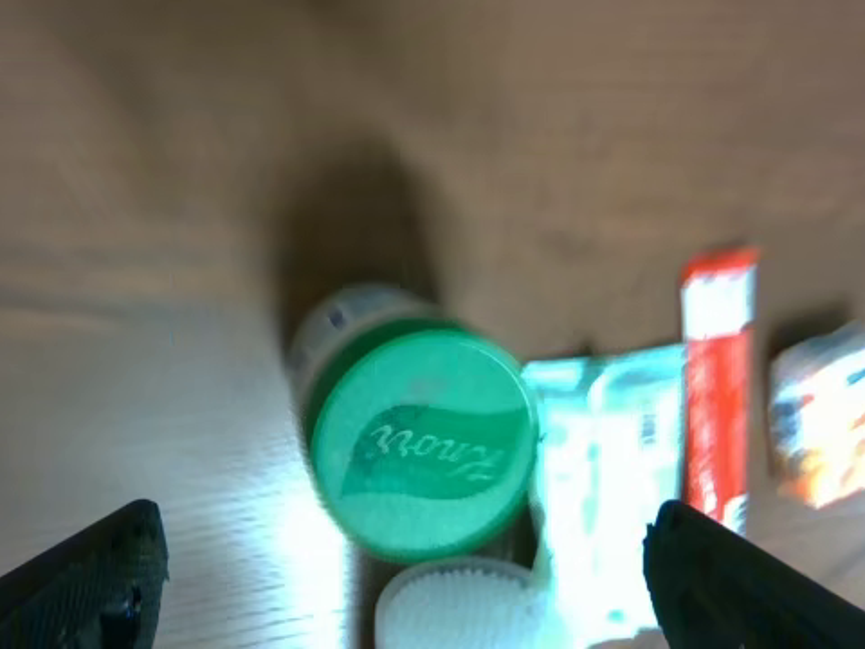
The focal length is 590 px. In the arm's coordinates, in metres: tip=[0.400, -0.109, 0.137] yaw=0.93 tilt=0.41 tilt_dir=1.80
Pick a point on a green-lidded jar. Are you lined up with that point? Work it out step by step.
Green-lidded jar: pixel (413, 399)
Where the gripper would land: (338, 420)
Error right in the picture ≈ 0.021 m
Error up in the picture ≈ 0.004 m
Picture right, in the arm's axes = (cos(yaw), sin(yaw)) = (cos(0.93), sin(0.93)) = (0.598, 0.802)
Picture up, in the arm's axes = (-sin(yaw), cos(yaw)) = (-0.802, 0.598)
Move = error right · picture right + error up · picture up = 0.021 · (0.598, 0.802) + 0.004 · (-0.802, 0.598) = (0.009, 0.019) m
New position = tip + move = (0.400, -0.109) + (0.009, 0.019) = (0.409, -0.090) m
Length of the move = √(0.009² + 0.019²) = 0.021 m
Lined up (within 0.02 m)? 0.021 ≥ 0.02, so no
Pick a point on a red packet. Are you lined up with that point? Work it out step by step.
Red packet: pixel (718, 280)
Where the gripper would land: (338, 420)
Error right in the picture ≈ 0.189 m
Error up in the picture ≈ 0.029 m
Picture right, in the arm's axes = (cos(yaw), sin(yaw)) = (cos(0.93), sin(0.93)) = (0.598, 0.802)
Picture up, in the arm's axes = (-sin(yaw), cos(yaw)) = (-0.802, 0.598)
Move = error right · picture right + error up · picture up = 0.189 · (0.598, 0.802) + 0.029 · (-0.802, 0.598) = (0.090, 0.169) m
New position = tip + move = (0.400, -0.109) + (0.090, 0.169) = (0.490, 0.060) m
Length of the move = √(0.090² + 0.169²) = 0.191 m
Lined up (within 0.02 m)? 0.191 ≥ 0.02, so no
